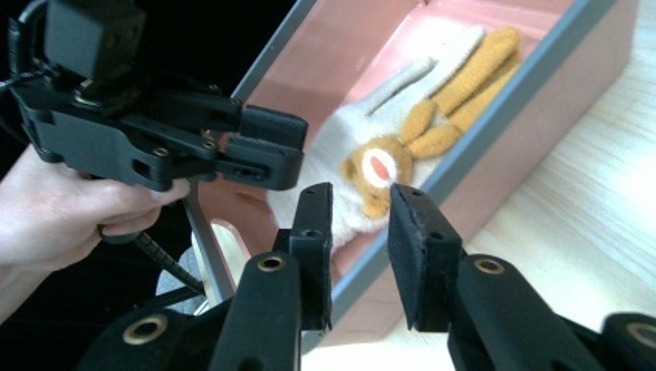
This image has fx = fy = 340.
Out of pixel (621, 286) and pixel (396, 192), the one further from the camera is pixel (621, 286).
Out of pixel (382, 70) and pixel (218, 288), the one further from the camera is pixel (382, 70).
The z-distance from the camera to pixel (619, 166) is 168 millimeters.
The straight-line distance between pixel (396, 192) and pixel (621, 286) is 133 millimeters.
